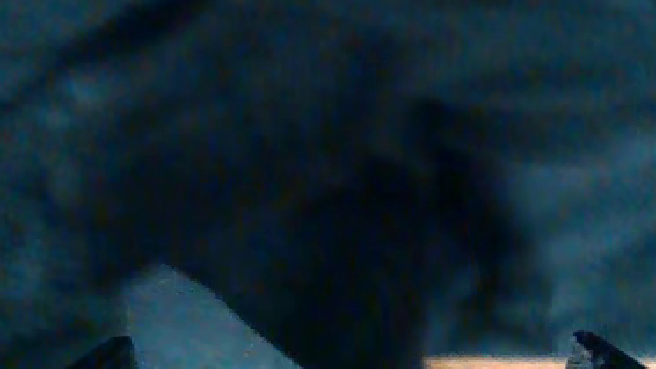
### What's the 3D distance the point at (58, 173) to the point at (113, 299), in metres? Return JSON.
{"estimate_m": 0.029}

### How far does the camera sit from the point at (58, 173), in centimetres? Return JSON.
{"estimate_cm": 11.6}

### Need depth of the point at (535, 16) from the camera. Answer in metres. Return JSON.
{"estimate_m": 0.083}

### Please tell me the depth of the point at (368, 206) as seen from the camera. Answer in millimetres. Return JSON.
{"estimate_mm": 106}

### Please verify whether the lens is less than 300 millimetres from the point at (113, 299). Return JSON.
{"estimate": true}

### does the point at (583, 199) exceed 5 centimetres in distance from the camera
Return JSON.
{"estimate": true}

